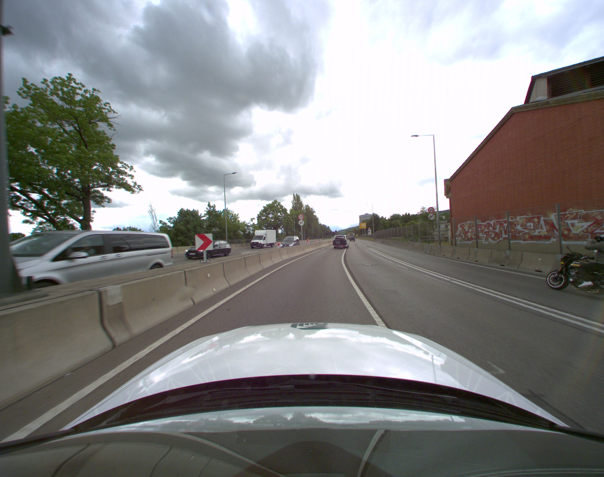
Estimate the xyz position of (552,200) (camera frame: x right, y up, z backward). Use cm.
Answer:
(1249, 185, -1147)

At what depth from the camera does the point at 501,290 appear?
657 centimetres

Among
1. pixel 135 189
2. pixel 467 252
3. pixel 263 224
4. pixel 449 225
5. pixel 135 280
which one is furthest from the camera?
pixel 263 224

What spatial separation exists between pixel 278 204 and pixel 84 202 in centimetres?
4621

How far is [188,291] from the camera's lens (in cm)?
522

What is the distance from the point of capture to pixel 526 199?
42.1 ft

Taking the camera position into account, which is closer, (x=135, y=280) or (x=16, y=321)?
(x=16, y=321)

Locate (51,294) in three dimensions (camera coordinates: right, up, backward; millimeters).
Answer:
(-3255, -727, -2888)

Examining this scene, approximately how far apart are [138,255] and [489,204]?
65.6 feet

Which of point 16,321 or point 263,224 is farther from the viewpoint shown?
point 263,224

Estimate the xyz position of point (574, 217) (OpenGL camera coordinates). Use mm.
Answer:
(12477, 912, -10515)

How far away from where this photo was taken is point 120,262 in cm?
680

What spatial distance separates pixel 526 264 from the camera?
1064cm

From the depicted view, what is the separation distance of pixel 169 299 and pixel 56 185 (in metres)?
21.7

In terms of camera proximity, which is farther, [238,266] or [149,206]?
[149,206]

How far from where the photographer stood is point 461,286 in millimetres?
7173

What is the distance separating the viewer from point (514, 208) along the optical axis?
13.6 m

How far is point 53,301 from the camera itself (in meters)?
2.65

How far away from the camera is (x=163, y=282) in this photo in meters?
4.49

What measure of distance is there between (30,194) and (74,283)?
71.9 ft

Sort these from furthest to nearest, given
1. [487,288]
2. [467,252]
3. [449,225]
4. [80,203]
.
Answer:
[80,203] → [449,225] → [467,252] → [487,288]

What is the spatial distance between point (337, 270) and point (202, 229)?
29536 mm

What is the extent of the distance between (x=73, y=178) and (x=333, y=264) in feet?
79.2
